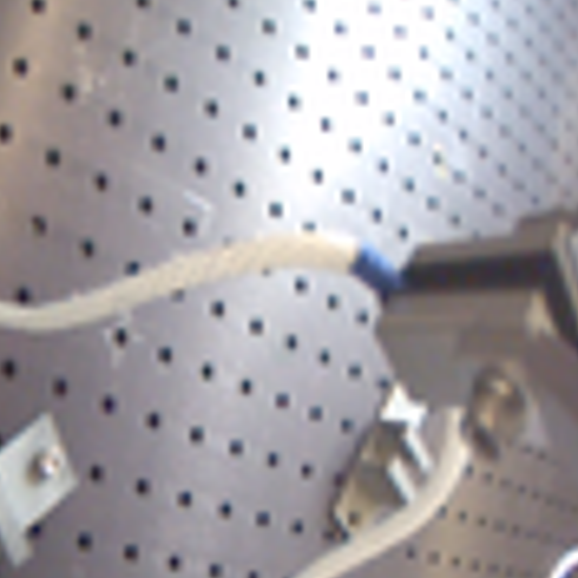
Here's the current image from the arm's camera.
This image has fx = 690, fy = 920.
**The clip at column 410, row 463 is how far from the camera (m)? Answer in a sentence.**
The clip at column 410, row 463 lies at roughly 0.403 metres from the camera.

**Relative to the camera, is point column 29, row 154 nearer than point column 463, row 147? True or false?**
True

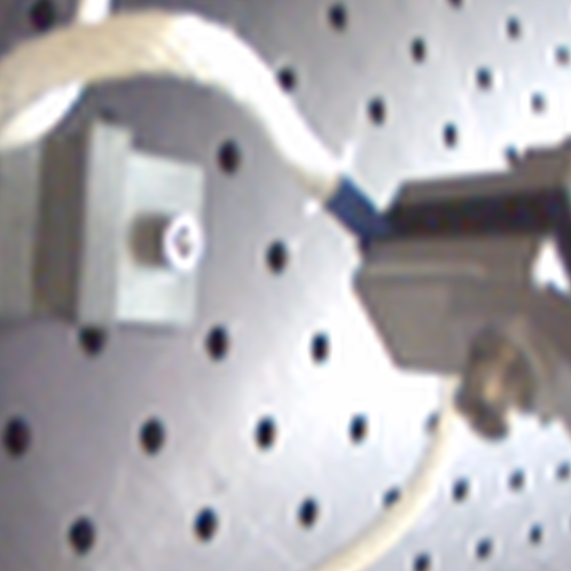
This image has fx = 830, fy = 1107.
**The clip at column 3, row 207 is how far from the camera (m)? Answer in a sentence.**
The clip at column 3, row 207 lies at roughly 0.136 metres from the camera.

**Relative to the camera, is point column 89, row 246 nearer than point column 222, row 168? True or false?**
True

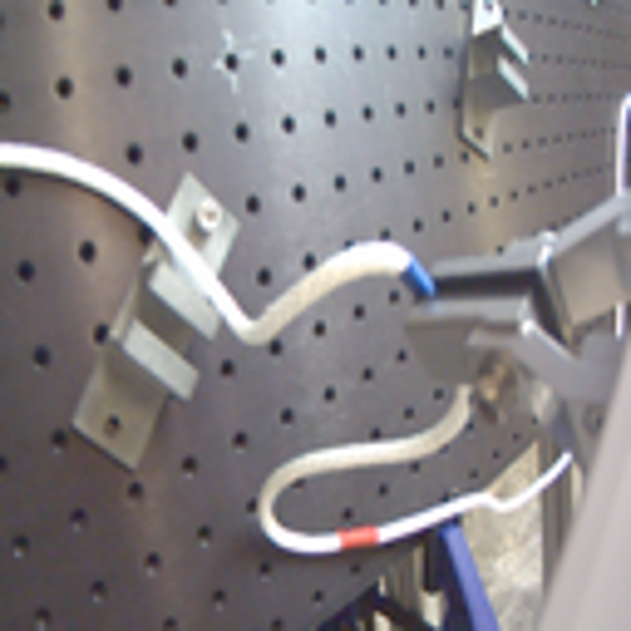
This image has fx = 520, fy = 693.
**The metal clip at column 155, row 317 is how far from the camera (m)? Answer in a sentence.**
The metal clip at column 155, row 317 lies at roughly 0.196 metres from the camera.

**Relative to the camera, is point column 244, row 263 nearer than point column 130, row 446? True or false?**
False

